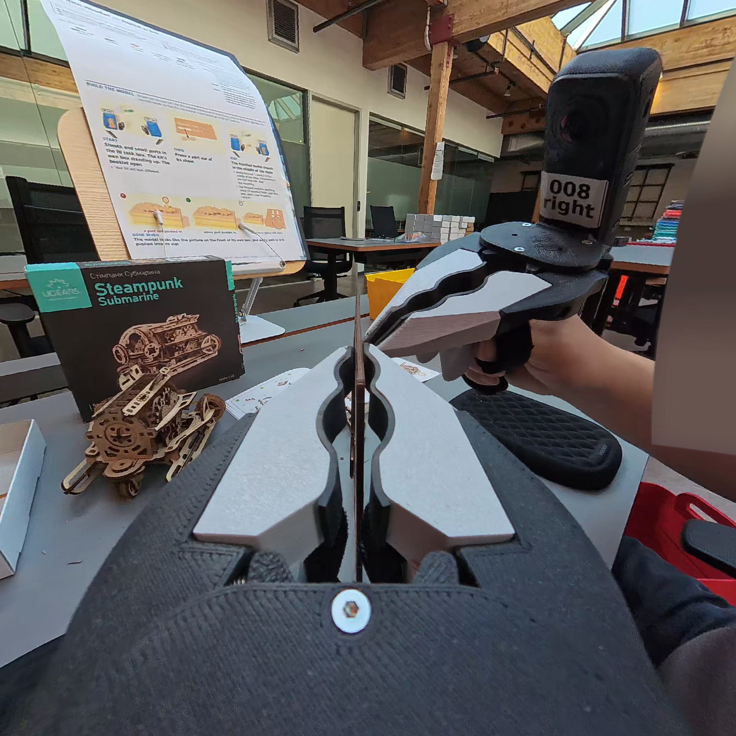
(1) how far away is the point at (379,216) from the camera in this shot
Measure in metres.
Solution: 4.088 metres
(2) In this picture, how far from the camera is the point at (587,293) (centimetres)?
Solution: 17.6 centimetres
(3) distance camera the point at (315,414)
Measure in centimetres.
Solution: 9.4 centimetres
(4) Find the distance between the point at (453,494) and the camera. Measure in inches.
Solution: 2.8 inches
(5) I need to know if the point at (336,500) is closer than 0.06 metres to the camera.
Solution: no
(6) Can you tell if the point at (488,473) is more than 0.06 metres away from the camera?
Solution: yes
